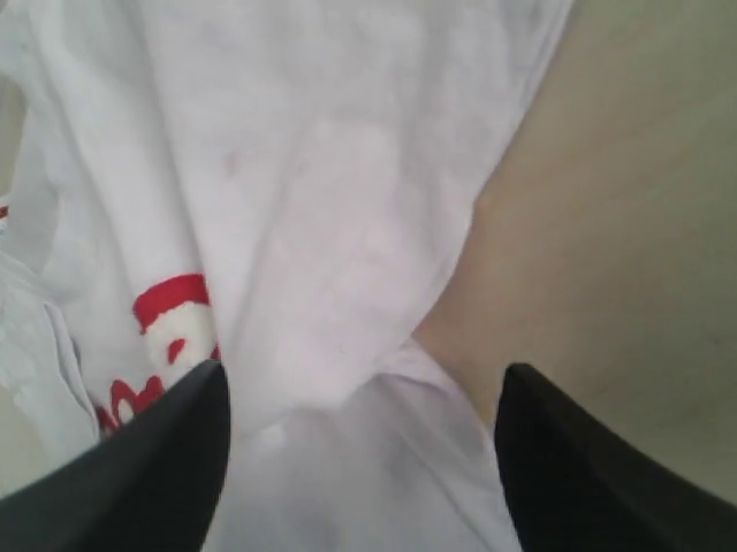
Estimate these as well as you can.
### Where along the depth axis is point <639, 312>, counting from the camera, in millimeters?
I'd estimate 115 mm.

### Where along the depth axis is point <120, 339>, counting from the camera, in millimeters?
I'd estimate 311 mm.

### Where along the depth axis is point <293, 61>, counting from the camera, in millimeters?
I'd estimate 168 mm.

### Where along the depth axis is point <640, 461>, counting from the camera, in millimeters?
I'd estimate 82 mm.

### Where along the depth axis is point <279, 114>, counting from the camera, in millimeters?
I'd estimate 176 mm.

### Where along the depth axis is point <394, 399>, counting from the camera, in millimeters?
I'd estimate 168 mm.

